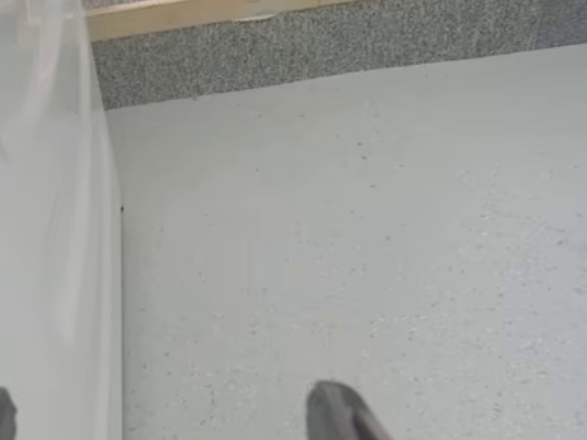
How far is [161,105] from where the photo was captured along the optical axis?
2.858ft

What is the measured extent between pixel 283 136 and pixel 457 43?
0.23m

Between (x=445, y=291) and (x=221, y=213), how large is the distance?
214 millimetres

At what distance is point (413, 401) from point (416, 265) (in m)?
0.14

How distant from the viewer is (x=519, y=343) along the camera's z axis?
0.57 m

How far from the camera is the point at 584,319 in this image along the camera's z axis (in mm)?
587

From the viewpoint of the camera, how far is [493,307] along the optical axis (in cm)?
60.0

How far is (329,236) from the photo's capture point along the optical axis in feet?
2.21

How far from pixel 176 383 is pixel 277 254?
0.537ft

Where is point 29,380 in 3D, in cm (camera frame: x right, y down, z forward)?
(-9.3, 5.7, 25.0)

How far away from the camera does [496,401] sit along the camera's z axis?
52.7 cm

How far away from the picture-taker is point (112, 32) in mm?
802

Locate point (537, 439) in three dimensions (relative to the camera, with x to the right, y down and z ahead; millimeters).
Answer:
(154, 142, 502)

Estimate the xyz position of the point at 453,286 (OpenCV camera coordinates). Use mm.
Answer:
(121, 55, 621)

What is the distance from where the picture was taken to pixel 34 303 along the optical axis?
27.5 centimetres

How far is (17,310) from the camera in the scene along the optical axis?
0.817 feet
